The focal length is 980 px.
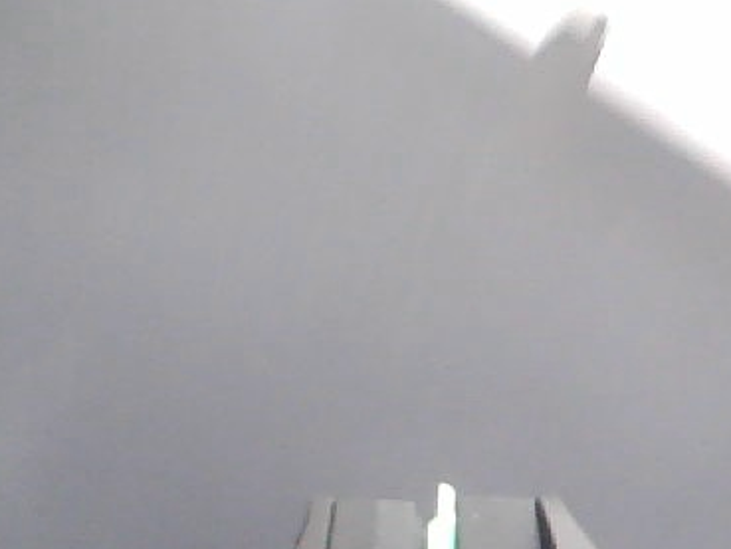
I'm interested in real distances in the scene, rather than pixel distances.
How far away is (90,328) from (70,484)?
0.218 ft

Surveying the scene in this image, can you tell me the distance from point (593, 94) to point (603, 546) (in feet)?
0.851

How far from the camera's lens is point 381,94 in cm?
51.7

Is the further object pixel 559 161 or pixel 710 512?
pixel 559 161

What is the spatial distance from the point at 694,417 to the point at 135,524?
23.3 cm

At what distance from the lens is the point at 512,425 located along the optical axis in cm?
38.2

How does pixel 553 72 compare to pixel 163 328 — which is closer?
pixel 163 328

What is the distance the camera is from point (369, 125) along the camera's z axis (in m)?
0.495

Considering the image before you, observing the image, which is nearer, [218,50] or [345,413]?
[345,413]

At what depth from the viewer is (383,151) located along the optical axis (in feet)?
1.584

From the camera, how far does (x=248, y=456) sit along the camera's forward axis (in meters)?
0.343

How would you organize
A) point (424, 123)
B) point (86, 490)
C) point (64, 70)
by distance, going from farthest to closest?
1. point (424, 123)
2. point (64, 70)
3. point (86, 490)

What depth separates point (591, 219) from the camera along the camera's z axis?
48.4 centimetres

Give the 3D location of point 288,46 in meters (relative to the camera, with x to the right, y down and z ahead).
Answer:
(-0.040, -0.120, 0.525)

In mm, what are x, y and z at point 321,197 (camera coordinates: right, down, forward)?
(-19, -35, 448)

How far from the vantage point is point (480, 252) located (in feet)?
1.467

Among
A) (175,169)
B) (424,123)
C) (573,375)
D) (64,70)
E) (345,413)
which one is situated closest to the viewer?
(345,413)

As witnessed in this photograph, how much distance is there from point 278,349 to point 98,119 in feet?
0.481

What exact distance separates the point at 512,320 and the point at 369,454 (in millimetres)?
101

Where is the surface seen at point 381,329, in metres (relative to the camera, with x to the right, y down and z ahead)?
(0.007, 0.023, 0.400)

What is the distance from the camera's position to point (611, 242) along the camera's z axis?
1.559 feet

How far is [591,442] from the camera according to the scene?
1.263 feet

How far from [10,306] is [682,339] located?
0.927 feet
